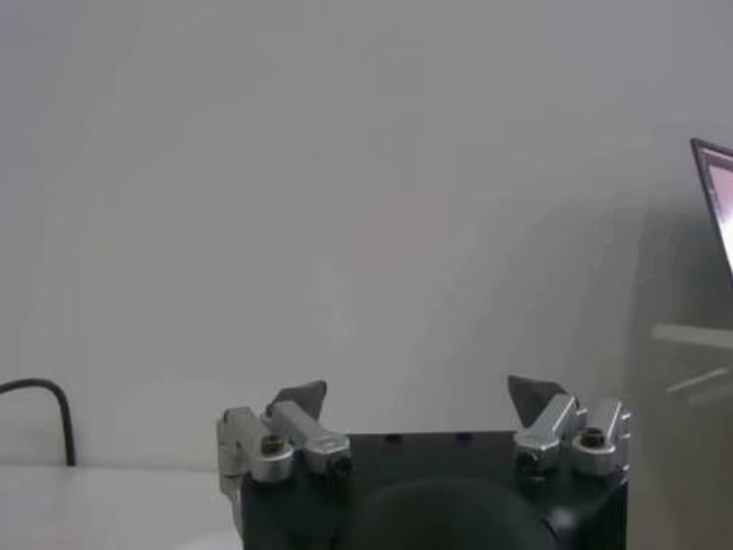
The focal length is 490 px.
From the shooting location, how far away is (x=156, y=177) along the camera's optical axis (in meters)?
0.53

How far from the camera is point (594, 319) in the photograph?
61.7cm

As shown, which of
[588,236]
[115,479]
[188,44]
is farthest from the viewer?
[588,236]

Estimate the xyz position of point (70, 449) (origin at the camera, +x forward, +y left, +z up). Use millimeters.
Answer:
(499, 288, -170)

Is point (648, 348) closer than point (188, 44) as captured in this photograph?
No

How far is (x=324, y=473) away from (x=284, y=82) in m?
0.49

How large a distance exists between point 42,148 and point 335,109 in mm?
295

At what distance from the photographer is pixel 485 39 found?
1.951 feet

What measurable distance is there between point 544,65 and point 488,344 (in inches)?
14.14

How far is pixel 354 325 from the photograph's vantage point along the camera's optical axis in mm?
559

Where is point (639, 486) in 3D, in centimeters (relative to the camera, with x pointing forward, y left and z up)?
(61.1, -36.0, -27.8)

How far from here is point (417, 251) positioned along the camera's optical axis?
57.6 cm

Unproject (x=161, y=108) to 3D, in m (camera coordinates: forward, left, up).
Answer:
(0.529, 0.211, 0.172)

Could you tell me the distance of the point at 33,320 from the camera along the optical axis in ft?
1.65

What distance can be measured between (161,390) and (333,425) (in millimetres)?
182

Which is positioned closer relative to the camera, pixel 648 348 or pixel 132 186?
pixel 132 186

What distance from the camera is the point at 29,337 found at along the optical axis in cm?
50.1

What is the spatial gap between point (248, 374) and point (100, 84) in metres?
0.33

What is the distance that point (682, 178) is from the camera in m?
0.66

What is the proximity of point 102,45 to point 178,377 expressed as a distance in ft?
1.13

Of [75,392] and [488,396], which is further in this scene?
[488,396]

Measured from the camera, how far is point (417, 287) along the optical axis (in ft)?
1.88

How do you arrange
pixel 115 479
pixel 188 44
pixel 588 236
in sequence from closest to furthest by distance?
pixel 115 479
pixel 188 44
pixel 588 236
